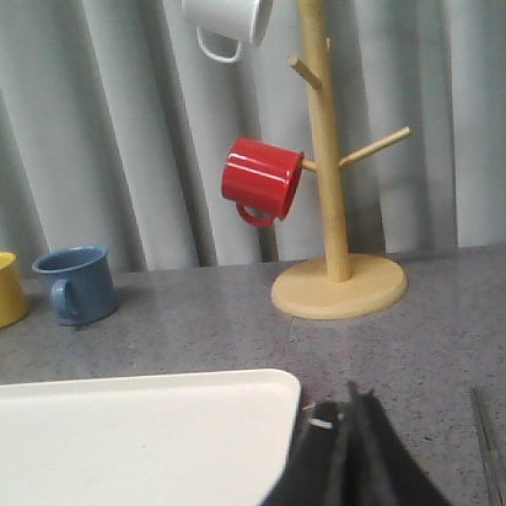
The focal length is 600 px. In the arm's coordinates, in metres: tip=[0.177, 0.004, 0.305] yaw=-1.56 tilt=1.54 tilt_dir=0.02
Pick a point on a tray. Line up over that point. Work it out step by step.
Tray: pixel (95, 484)
Spot straight below the gripper: below the picture
Error right in the picture ≈ -0.199 m
Error up in the picture ≈ 0.230 m
Picture right, in the arm's axes = (cos(yaw), sin(yaw)) = (cos(-1.56), sin(-1.56)) = (0.011, -1.000)
Picture up, in the arm's axes = (-sin(yaw), cos(yaw)) = (1.000, 0.011)
Move = error right × picture right + error up × picture up = -0.199 × (0.011, -1.000) + 0.230 × (1.000, 0.011) = (0.228, 0.202) m
Goal = tip + move = (0.177, 0.004) + (0.228, 0.202) = (0.405, 0.206) m
Length of the move = √(0.228² + 0.202²) = 0.305 m
Lined up already (within 0.02 m)? 0.305 ≥ 0.02, so no
